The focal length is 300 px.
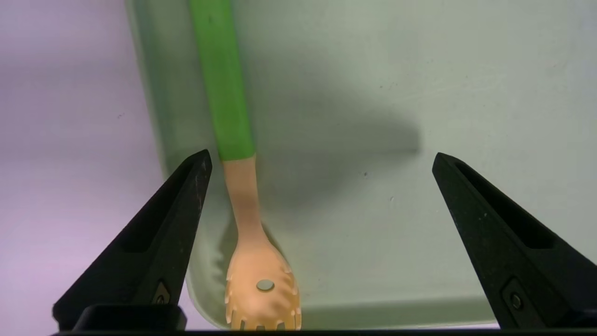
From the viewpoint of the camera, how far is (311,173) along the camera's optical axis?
0.465 ft

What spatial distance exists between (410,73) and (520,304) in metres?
0.092

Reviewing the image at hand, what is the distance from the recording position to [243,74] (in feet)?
0.410

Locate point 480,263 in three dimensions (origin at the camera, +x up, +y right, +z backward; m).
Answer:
(-0.029, 0.057, -0.092)

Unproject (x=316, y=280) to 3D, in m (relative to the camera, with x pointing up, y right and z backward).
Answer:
(-0.060, 0.010, -0.164)

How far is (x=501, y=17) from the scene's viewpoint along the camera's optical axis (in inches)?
4.77

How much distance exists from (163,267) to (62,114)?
9.8cm

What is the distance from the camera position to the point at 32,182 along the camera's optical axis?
14.0cm

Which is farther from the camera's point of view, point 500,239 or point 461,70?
point 461,70

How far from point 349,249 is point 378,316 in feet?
0.152

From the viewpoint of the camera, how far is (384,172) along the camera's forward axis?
14.3cm

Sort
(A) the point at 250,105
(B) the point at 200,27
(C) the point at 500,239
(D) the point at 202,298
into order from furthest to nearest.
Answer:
(D) the point at 202,298
(A) the point at 250,105
(B) the point at 200,27
(C) the point at 500,239

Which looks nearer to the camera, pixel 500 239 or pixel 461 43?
pixel 500 239

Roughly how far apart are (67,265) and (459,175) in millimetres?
191

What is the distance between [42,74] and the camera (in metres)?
0.124

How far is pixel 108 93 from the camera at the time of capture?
0.418 ft

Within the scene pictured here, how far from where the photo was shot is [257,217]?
0.442 feet

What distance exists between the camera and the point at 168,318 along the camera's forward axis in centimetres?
5.9

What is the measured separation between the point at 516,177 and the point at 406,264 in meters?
0.070

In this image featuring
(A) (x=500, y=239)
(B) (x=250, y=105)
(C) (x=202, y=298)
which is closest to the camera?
(A) (x=500, y=239)

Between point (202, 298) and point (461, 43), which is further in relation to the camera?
point (202, 298)

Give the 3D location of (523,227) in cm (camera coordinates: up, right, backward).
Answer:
(-1.6, 6.2, -8.2)
